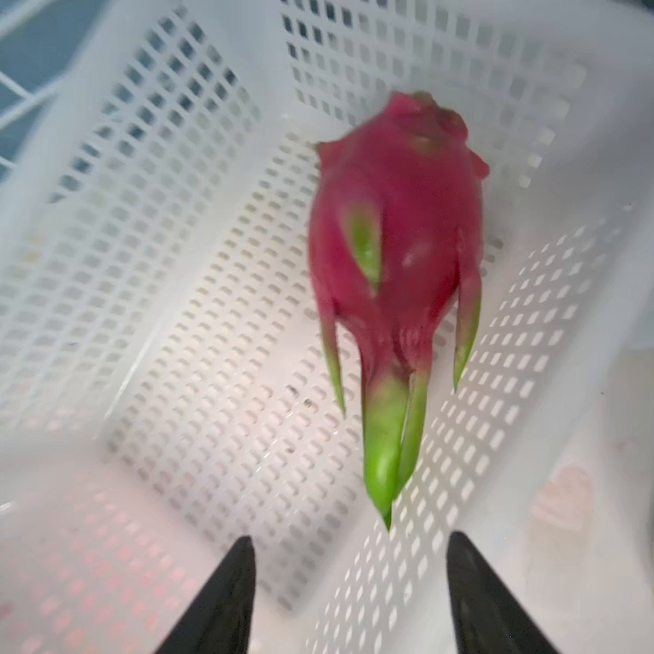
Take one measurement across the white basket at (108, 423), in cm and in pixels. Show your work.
Real span ≈ 26.5 cm
Edges: (11, 179), (548, 469)
Span in pixels = √((548 - 11)² + (469 - 179)²) = 610 px
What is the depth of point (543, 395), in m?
0.13
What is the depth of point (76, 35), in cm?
24.4
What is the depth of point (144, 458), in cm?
26.4
